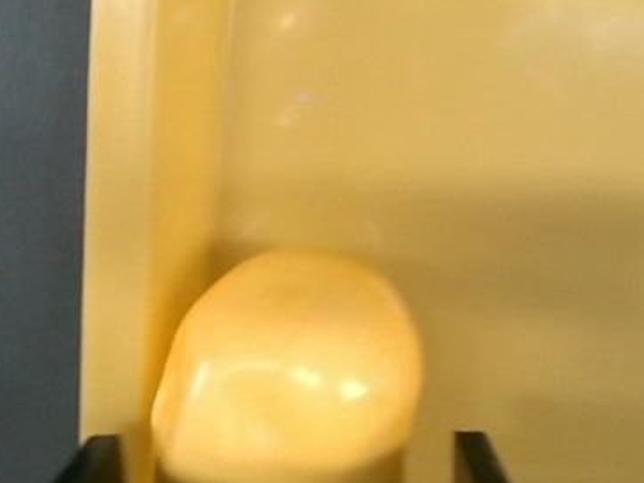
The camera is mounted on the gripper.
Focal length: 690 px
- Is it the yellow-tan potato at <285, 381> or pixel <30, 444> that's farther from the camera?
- Pixel <30, 444>
